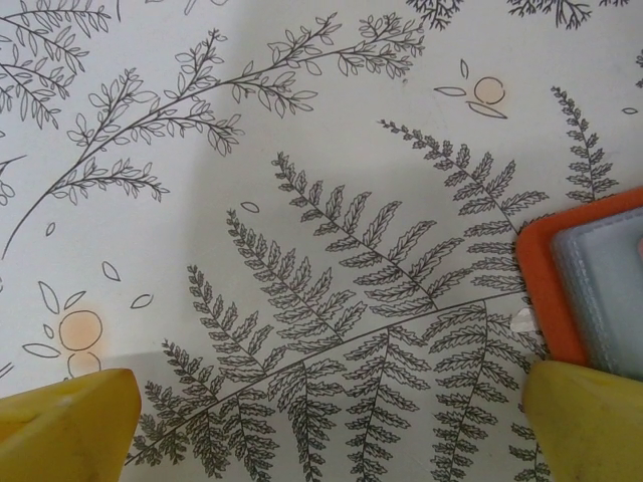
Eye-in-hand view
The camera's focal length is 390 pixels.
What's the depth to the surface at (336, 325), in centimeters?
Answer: 9.9 cm
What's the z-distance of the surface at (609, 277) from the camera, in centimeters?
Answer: 8.4 cm
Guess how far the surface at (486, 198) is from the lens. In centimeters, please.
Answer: 9.7 cm
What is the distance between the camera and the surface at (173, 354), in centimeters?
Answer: 10.3 cm
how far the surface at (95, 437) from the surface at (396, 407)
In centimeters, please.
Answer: 6.7 cm
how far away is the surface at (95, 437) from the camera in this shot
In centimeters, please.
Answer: 7.8 cm
